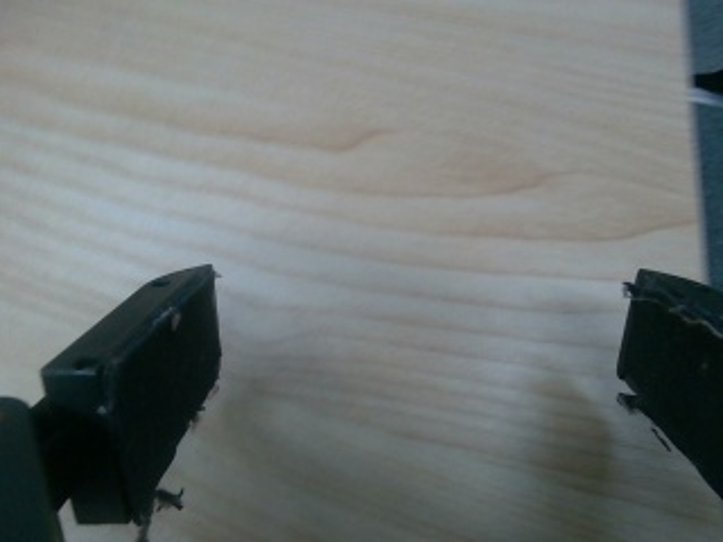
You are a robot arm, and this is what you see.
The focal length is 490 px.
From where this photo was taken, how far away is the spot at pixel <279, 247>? The spot at pixel <279, 247> sits 12.8 cm from the camera.
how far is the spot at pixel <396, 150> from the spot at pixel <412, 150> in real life The distance of the spot at pixel <412, 150> from the spot at pixel <396, 150> is about 0.5 cm.
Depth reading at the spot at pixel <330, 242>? Along the camera's viewing axis, the spot at pixel <330, 242> is 12.9 cm out.
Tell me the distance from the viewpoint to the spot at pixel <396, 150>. The z-distance from the camera to the spot at pixel <396, 150> is 14.6 cm.
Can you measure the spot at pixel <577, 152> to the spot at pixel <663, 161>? The Euclidean distance from the spot at pixel <577, 152> to the spot at pixel <663, 161> measures 2.6 cm.
